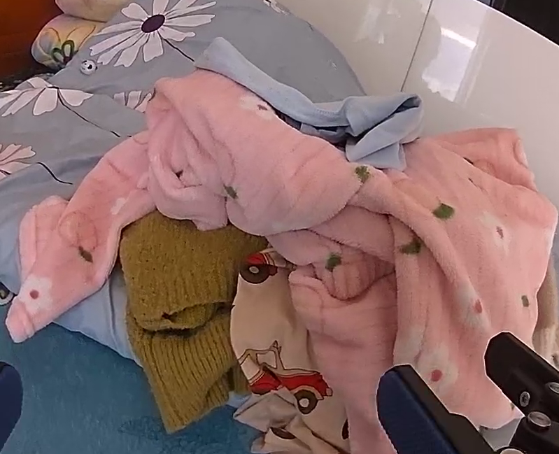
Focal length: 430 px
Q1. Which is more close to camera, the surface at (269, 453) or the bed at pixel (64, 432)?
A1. The bed at pixel (64, 432).

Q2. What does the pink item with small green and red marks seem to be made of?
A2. Soft, fluffy fleece fabric

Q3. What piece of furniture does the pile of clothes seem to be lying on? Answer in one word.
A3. Bed

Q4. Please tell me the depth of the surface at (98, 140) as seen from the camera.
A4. 56.6 centimetres.

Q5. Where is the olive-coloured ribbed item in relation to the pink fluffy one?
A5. The olive ribbed item is partly under the pink fluffy one.

